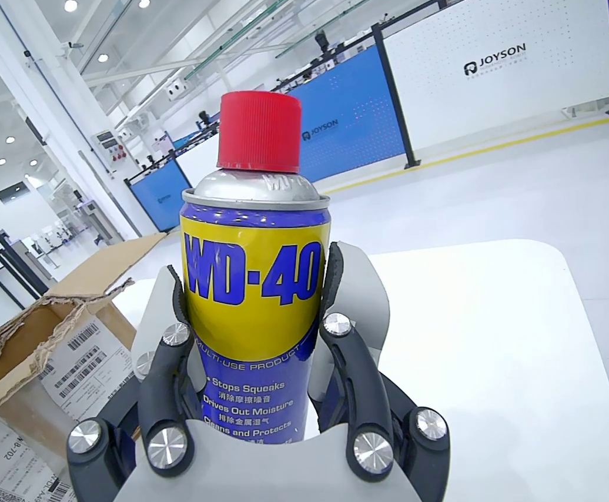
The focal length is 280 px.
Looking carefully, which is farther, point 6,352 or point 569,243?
point 569,243

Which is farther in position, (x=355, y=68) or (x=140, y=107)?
(x=140, y=107)

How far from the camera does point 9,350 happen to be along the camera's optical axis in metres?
0.407

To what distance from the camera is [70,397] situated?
0.263m

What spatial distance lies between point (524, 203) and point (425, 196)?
609mm

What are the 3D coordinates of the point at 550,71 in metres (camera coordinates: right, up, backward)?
(1.649, 1.201, -1.913)

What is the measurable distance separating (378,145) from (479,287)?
2584 millimetres

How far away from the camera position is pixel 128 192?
4.103 m

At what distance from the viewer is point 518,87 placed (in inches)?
80.25

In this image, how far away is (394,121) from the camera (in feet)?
8.208

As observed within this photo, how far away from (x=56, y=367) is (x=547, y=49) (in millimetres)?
2828

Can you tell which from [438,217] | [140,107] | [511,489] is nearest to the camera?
[511,489]

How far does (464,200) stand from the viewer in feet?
5.815

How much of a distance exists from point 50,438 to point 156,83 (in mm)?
7257

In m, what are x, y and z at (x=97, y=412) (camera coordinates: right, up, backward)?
(-0.229, -0.178, -0.280)

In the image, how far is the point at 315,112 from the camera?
8.896 ft

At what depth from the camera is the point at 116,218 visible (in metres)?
4.089

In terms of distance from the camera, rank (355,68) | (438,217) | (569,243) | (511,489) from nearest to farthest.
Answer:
(511,489), (569,243), (438,217), (355,68)

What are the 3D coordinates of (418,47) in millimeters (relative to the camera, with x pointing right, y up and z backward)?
(832, 1496, -2137)

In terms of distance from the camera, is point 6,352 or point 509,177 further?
point 509,177

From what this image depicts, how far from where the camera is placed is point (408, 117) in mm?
2439

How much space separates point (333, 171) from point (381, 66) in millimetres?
1006

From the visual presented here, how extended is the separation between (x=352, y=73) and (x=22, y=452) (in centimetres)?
281.9
